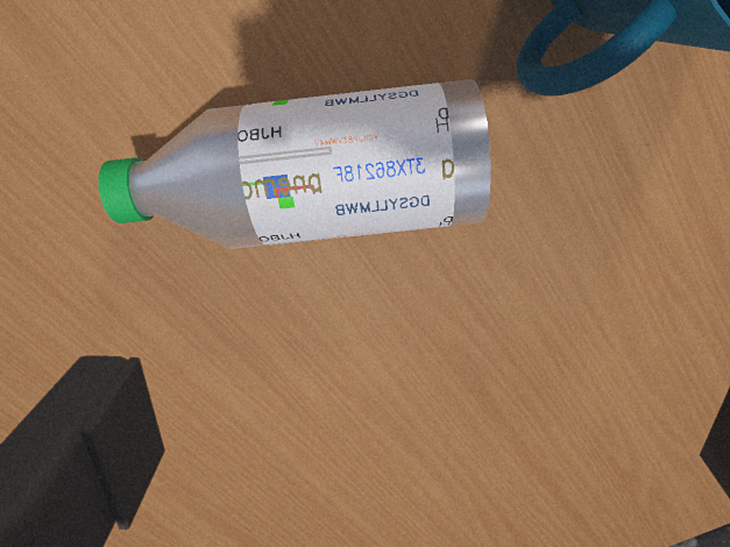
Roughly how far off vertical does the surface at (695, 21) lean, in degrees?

roughly 0 degrees

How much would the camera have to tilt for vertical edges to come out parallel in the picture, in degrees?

roughly 62 degrees

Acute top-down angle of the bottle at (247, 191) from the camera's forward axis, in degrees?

roughly 85 degrees

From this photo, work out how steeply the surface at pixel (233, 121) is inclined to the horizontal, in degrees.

roughly 64 degrees

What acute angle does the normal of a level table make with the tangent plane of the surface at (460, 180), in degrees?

roughly 87 degrees

